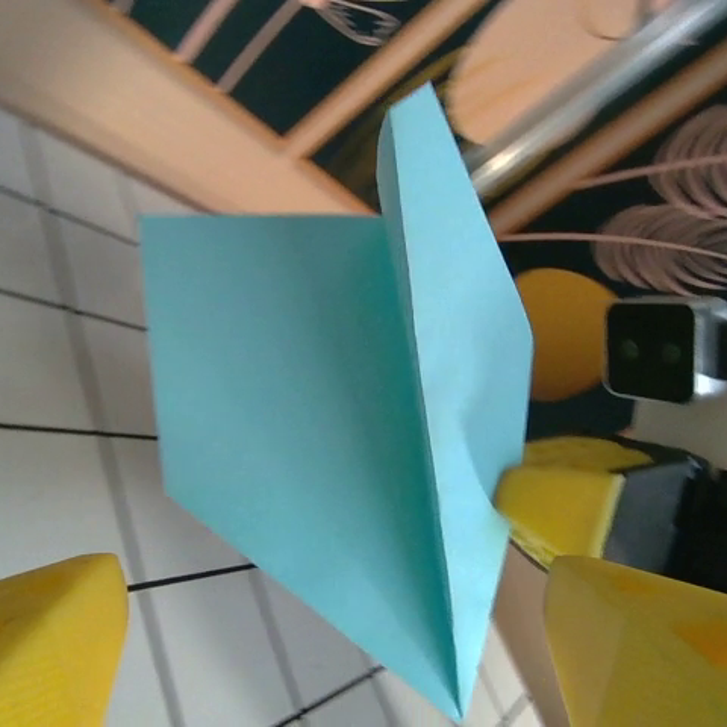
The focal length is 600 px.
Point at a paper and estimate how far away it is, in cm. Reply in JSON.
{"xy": [343, 359], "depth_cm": 20.4}
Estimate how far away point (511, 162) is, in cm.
85.0
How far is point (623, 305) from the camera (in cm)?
25.5
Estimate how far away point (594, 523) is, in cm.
19.4
